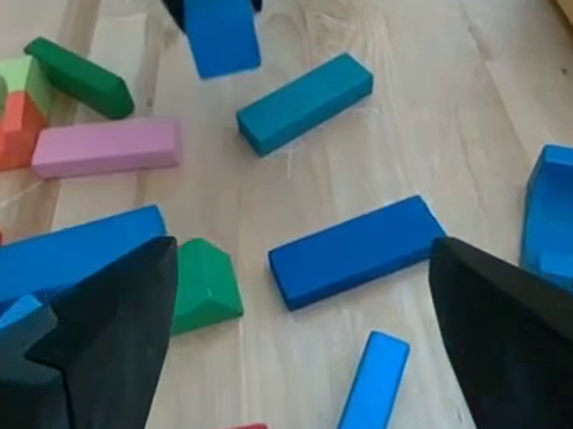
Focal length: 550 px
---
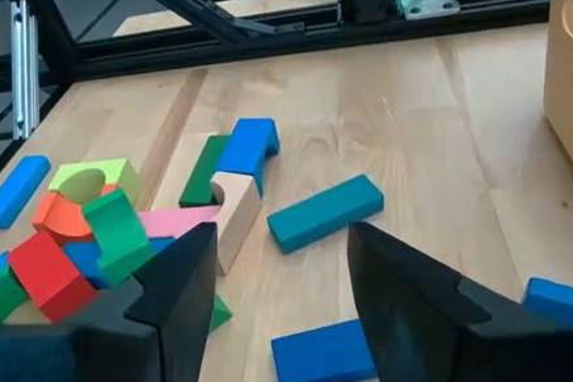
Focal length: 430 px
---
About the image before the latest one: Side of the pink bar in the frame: left.
